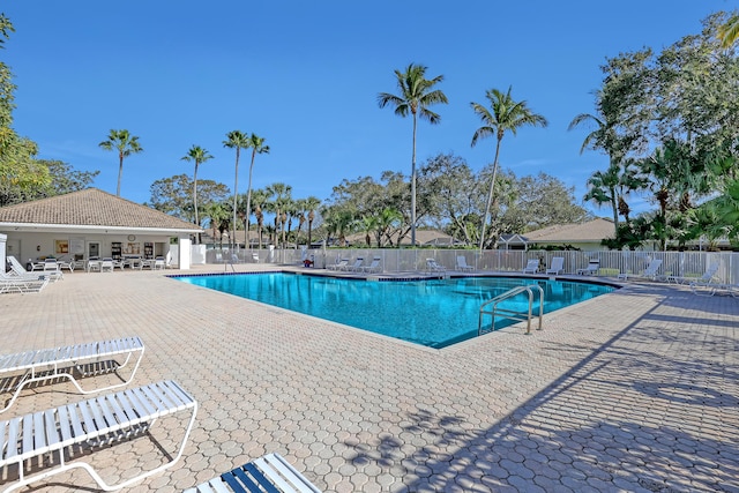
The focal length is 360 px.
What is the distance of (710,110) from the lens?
16031mm

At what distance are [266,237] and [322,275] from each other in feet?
140

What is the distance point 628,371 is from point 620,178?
2056 cm

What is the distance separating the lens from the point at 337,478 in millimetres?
2645

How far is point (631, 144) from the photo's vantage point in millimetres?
21141

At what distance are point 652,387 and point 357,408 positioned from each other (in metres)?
3.58

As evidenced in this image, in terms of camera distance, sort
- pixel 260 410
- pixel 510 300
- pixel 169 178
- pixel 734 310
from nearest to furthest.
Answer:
pixel 260 410
pixel 734 310
pixel 510 300
pixel 169 178

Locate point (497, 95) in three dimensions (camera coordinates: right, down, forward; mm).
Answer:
(8262, -9794, 23453)

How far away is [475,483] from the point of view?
2.60 meters

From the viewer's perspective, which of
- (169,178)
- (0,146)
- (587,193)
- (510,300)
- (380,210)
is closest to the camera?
(0,146)

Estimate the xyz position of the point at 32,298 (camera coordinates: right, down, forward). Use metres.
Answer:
(-10.56, 1.63, 11.37)

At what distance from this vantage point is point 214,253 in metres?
34.7

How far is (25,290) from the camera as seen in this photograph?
12.7 metres

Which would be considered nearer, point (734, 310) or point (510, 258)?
point (734, 310)

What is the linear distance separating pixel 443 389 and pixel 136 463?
3.06 meters

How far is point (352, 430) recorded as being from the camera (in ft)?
11.0

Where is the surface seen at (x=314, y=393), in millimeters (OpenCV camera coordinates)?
(-637, 1703, 4207)

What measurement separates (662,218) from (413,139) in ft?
49.8

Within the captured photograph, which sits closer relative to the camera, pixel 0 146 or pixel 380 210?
pixel 0 146

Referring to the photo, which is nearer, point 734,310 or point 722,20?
point 734,310

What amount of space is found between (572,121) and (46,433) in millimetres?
27411

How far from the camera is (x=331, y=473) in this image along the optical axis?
270 cm

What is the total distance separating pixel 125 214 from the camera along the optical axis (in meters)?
23.8
